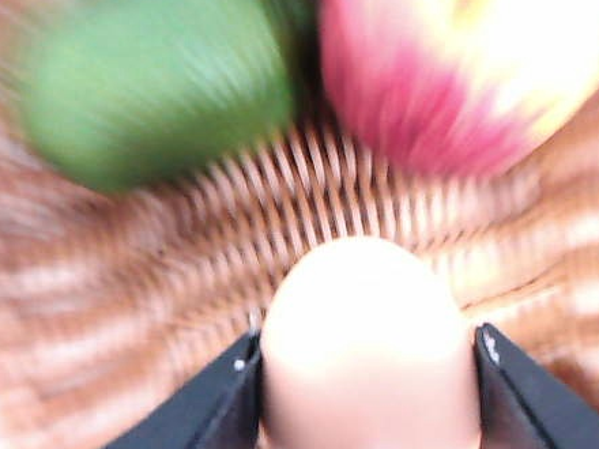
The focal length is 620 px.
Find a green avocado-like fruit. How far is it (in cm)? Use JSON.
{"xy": [159, 75], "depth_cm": 15.4}
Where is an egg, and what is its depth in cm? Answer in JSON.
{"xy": [372, 410], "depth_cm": 9.9}
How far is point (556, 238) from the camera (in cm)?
20.7
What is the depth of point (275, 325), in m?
0.110
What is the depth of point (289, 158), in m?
0.209
